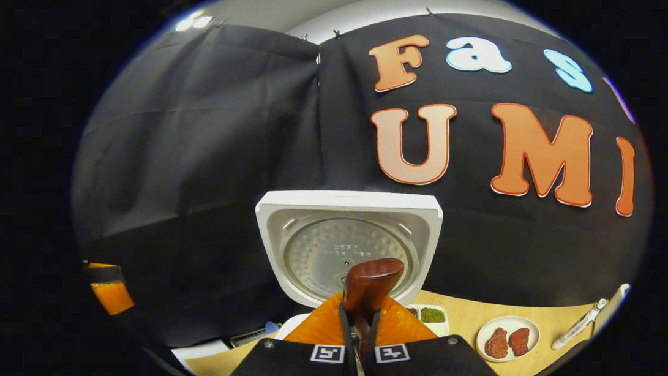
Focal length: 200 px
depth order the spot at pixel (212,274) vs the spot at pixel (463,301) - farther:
The spot at pixel (212,274)
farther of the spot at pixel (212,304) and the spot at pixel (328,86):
The spot at pixel (328,86)
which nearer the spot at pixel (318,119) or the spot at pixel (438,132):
The spot at pixel (438,132)
